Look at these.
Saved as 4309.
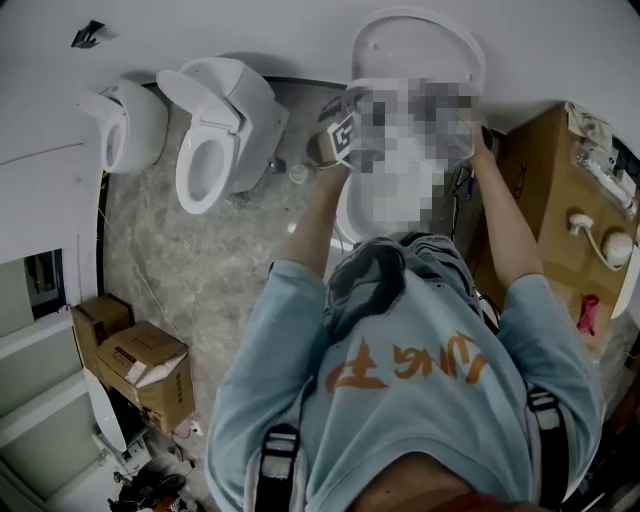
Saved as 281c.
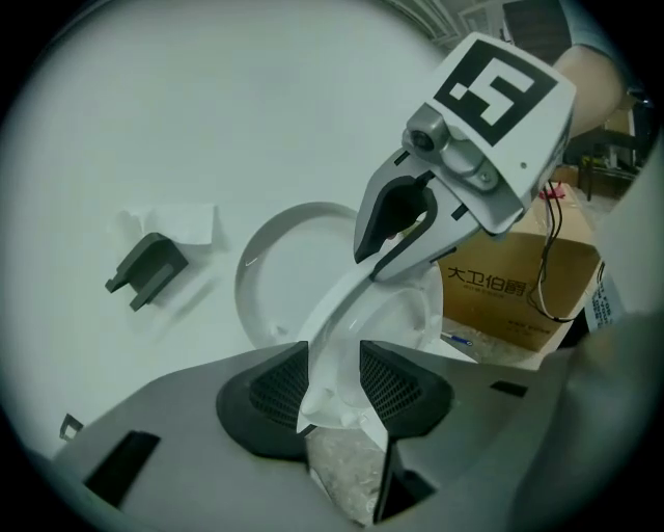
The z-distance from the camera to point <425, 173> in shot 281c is 10.2 centimeters.
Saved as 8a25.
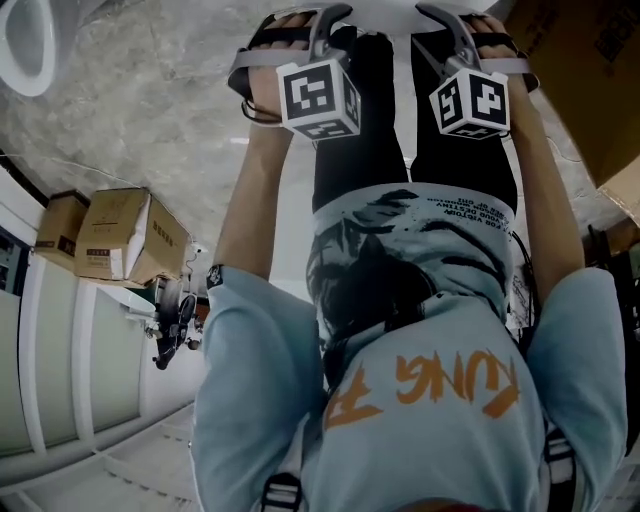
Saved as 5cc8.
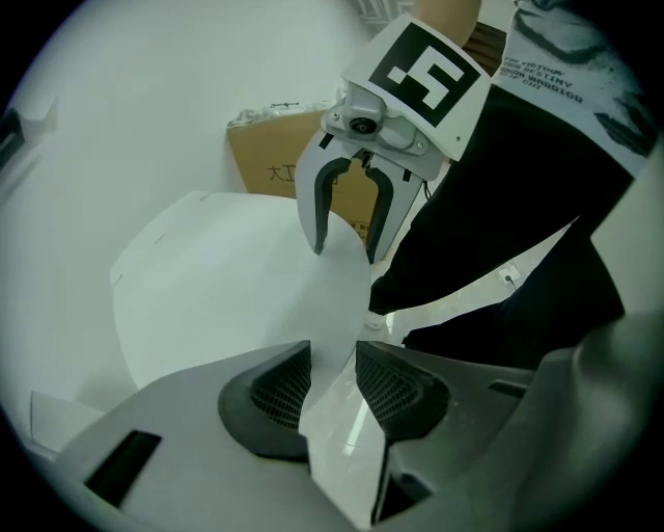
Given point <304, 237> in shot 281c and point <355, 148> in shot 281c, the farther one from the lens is point <355, 148> in shot 281c.
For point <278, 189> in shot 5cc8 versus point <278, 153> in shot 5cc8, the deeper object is point <278, 189> in shot 5cc8.
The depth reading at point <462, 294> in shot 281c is 63.8 centimeters.
